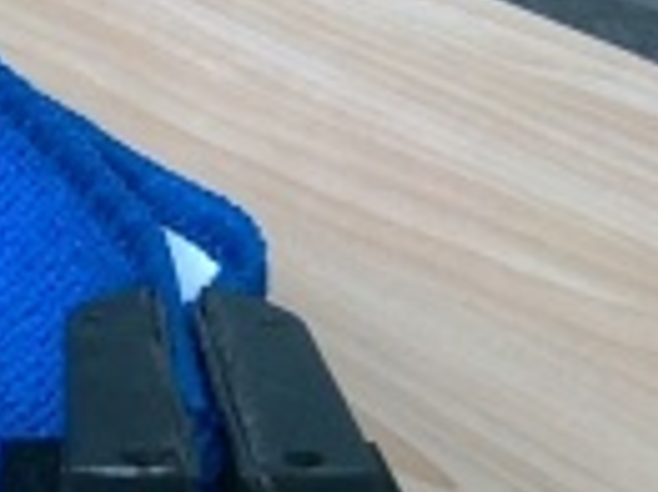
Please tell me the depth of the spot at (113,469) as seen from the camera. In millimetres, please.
73mm from the camera.

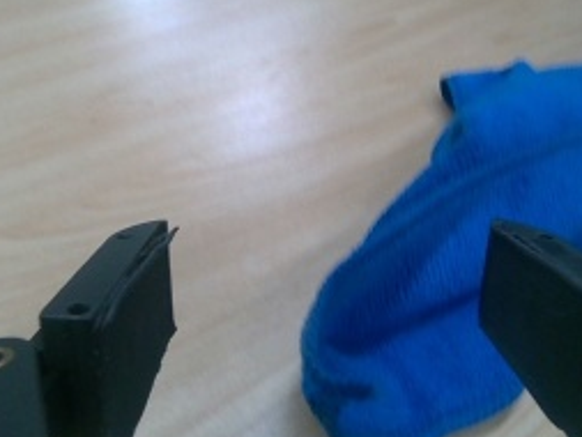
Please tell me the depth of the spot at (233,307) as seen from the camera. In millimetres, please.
172mm from the camera.

